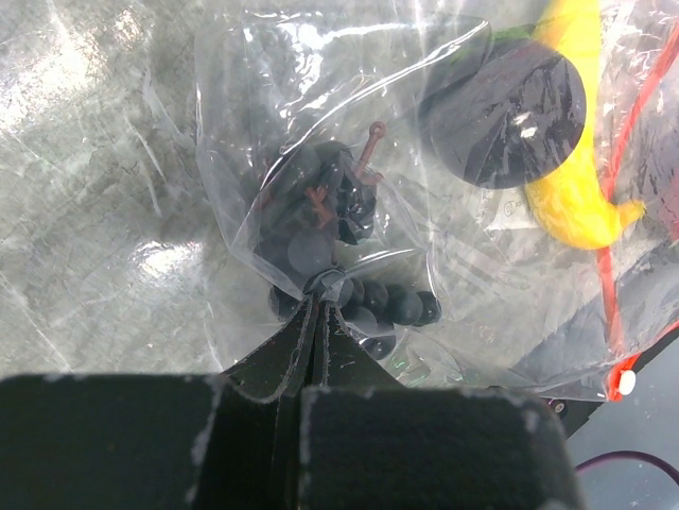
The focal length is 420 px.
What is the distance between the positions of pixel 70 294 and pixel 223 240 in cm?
6.9

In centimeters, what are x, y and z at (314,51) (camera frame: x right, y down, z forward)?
(-1.0, -8.9, 17.8)

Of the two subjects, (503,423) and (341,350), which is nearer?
(503,423)

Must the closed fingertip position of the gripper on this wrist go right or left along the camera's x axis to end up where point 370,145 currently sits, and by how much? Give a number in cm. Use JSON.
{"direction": "right", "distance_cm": 2.2}

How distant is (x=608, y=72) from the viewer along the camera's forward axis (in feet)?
0.797

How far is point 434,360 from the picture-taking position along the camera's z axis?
0.922 feet

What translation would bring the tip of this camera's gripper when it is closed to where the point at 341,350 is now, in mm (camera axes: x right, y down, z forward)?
(7, 4, -54)

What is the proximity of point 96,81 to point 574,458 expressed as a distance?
49.2cm

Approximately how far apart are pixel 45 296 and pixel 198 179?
0.271 ft

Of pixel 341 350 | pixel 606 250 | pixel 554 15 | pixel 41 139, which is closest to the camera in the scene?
pixel 341 350

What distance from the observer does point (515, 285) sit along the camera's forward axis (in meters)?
0.282

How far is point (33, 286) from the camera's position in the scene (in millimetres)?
172

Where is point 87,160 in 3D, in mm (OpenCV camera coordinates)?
(-99, -38, 163)

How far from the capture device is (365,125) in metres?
0.199

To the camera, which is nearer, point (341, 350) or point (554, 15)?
point (341, 350)

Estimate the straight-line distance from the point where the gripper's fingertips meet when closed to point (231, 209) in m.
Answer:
0.072

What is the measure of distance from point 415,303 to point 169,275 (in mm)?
122

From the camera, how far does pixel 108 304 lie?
0.187 metres

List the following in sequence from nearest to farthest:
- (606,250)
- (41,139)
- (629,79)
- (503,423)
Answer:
(503,423)
(41,139)
(629,79)
(606,250)

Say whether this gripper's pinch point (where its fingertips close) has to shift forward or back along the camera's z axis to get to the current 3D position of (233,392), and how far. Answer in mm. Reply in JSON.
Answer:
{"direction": "back", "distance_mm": 110}

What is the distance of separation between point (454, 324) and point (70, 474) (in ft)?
0.874

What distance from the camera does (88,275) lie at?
0.179m

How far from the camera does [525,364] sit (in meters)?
0.320

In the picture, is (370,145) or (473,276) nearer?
(370,145)

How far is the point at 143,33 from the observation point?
0.506ft

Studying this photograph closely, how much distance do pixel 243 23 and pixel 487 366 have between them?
0.267 m

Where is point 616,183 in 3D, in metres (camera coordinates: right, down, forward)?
(0.186, -0.050, 0.275)
